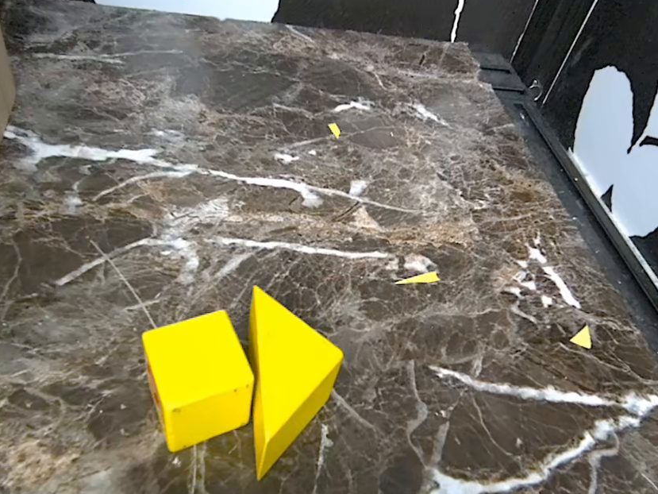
Q1. Teleop here, how wide is the yellow block at (200, 368) so I can set the jaws? (in centimetres) A rough figure will do. Answer in JSON.
A1. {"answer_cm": 3}

Q2. What's the depth of the yellow block at (200, 368) in this frame? (in centimetres) A rough figure will do. Answer in JSON.
A2. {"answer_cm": 17}

